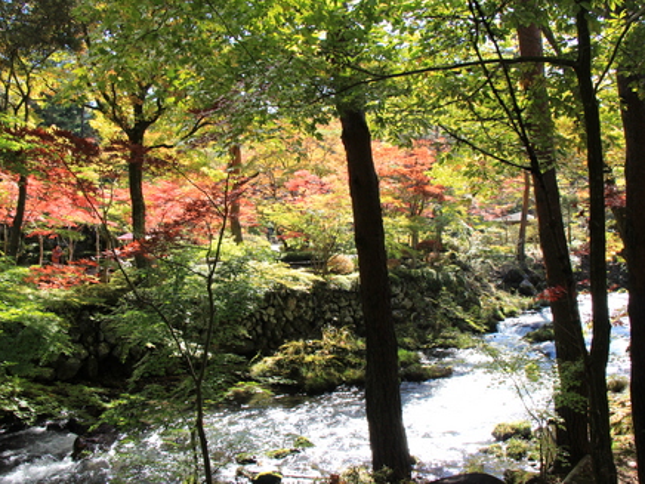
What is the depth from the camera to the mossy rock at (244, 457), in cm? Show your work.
Edges: (235, 459), (256, 457)
Physical size across the line of sight ~ 25.6 cm
Size in pixels = sqrt((256 - 235)**2 + (459 - 457)**2) = 21 px
Focal length ~ 450 px
Distance = focal length * physical size / size in pixels = 450 * 25.6 / 21 = 548.6 cm
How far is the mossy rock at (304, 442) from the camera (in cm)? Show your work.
Edges: (293, 440), (314, 445)
Physical size across the line of sight ~ 27.9 cm
Size in pixels = sqrt((314 - 293)**2 + (445 - 440)**2) = 22 px
Distance = focal length * physical size / size in pixels = 450 * 27.9 / 22 = 570.7 cm
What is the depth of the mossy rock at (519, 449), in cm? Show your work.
Edges: (505, 449), (530, 449)
Physical size across the line of sight ~ 28.8 cm
Size in pixels = 530 - 505 = 25 px
Distance = focal length * physical size / size in pixels = 450 * 28.8 / 25 = 518.4 cm
